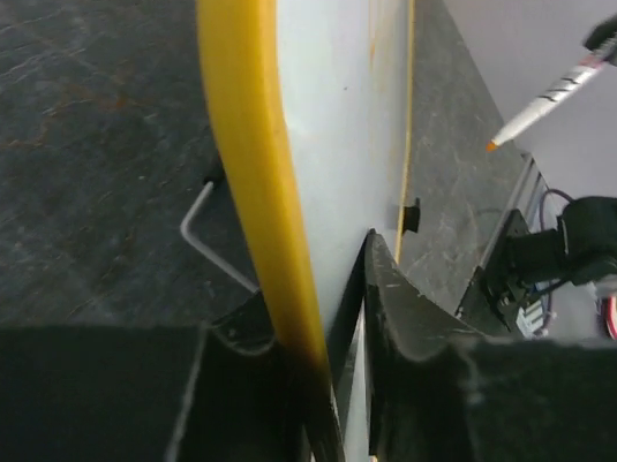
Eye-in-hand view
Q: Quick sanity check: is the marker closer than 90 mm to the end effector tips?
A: no
